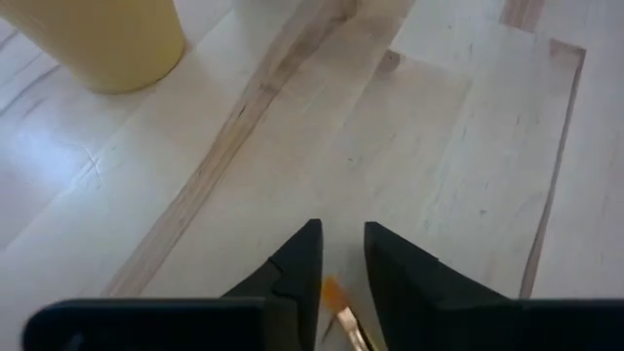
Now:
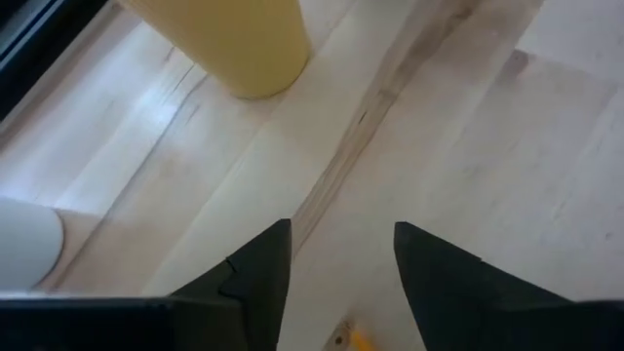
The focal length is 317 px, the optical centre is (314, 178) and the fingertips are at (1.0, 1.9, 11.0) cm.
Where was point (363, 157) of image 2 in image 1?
[242, 151]
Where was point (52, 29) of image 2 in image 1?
out of view
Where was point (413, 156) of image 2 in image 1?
[296, 148]
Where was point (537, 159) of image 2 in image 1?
[414, 147]
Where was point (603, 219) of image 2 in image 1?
[475, 199]
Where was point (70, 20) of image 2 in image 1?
out of view
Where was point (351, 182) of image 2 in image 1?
[229, 177]
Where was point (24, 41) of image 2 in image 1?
out of view
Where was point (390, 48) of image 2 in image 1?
[272, 45]
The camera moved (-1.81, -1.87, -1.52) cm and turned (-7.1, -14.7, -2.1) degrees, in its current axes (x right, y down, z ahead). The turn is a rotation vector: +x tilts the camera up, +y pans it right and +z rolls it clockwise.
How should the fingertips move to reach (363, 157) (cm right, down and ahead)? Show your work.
Match in image 1: (242, 151)
Lens distortion: small
Corrected for the turn = (242, 151) rotated by (7.1, 14.7, 2.1) degrees = (326, 111)
Parallax in y = 111 - 157 = -46 px
Pixels from centre = 111 - 178 = -67 px
Depth = (focal length * move down - pixels from centre * move ahead) / parallax = (317 * (-1.87) - (-67) * (-1.52)) / (-46) = (-592.79 - 101.84) / (-46) = -694.63 / (-46) = 15.1 cm
Right of the camera = (x - centre x) * depth / focal length = (363 - 314) * 15.1 / 317 = 2.3 cm
Down from the camera = (y - centre y) * depth / focal length = (157 - 178) * 15.1 / 317 = -1.0 cm
Offset = (right, down, depth) - fingertips = (2.3, -1.0, 15.1) - (1.0, 1.9, 11.0) = (1.3, -2.9, 4.1) cm
If I closed now, would that point be between the fingertips? no
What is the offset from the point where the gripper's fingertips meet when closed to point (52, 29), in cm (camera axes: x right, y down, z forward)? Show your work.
Match in image 1: out of view, so can't triangulate
Depth by eye ~ 22.6 cm
Right of the camera ~ -19.0 cm
Down from the camera ~ -10.8 cm
Offset = (right, down, depth) - fingertips = (-19.0, -10.8, 22.6) - (1.0, 1.9, 11.0) = (-20.0, -12.7, 11.6) cm
If I closed now, would that point be between the fingertips? no
